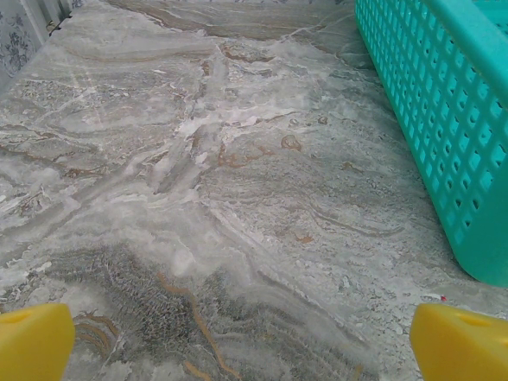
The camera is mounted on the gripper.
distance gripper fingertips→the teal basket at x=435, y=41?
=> 15.5 cm
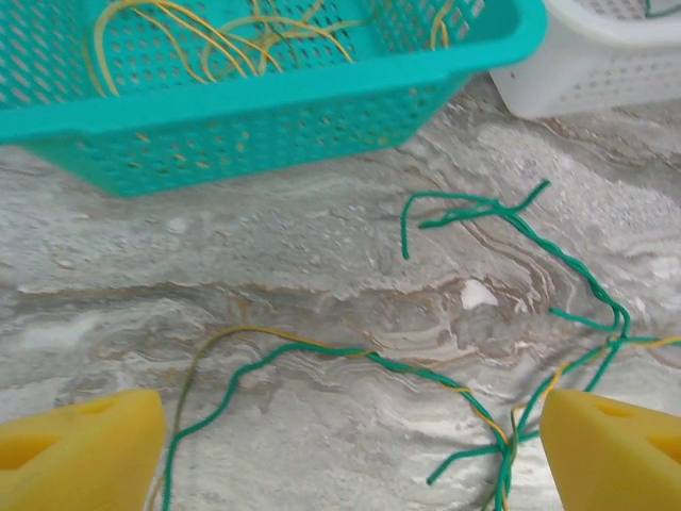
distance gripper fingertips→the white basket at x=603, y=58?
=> 23.2 cm
